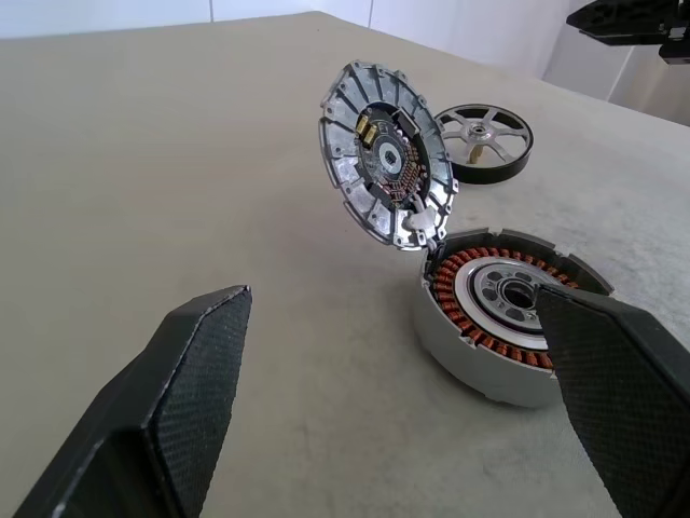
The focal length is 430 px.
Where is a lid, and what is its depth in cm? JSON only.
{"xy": [386, 159], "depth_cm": 19.4}
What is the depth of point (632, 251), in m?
0.27
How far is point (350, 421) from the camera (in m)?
0.16
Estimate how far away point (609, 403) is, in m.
0.07
